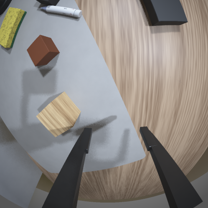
- For the next grasp on the block at (x=59, y=114), shift left or shift right?
= left
- How do I get my jaws over to the sponge at (x=14, y=30)? Need all three directions. Give it in mm.
= left by 206, up by 172 and forward by 50
- Would the gripper have to move left or right to meet the box at (x=163, y=6)?
= right
- What forward distance along the approach axis separates the fingertips from the box at (x=163, y=6) in mm? Just the number.
= 33
- If you want to line up with the marker, is it a left or a right move?
= left
- For the hand to aim right at the box at (x=163, y=6), up or down according to its camera?
= up
- What is the forward (approach-axis) distance from the jaw tips to the marker in mm? Just the number.
= 48
- Depth reading at the block at (x=59, y=114) in mm? Just the number.
= 133
